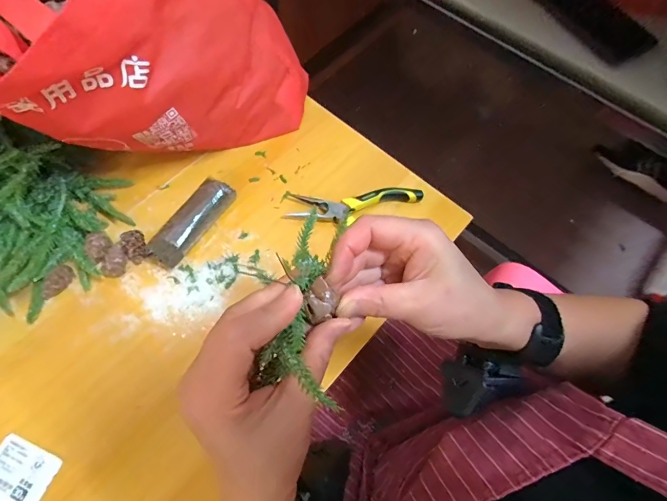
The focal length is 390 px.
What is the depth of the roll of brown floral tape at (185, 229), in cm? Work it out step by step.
Opposite edges: (225, 183), (157, 261)
Physical size: about 11.3 cm
Size in pixels = sqrt((225 - 157)^2 + (261 - 183)^2) = 103 px
Distance = focal length * physical size / size in pixels = 390 * 11.3 / 103 = 42.8 cm
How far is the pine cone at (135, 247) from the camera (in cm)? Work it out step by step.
Opposite edges: (124, 232), (140, 263)
Physical size: about 3.8 cm
Size in pixels = sqrt((140 - 124)^2 + (263 - 232)^2) = 35 px
Distance = focal length * physical size / size in pixels = 390 * 3.8 / 35 = 42.3 cm
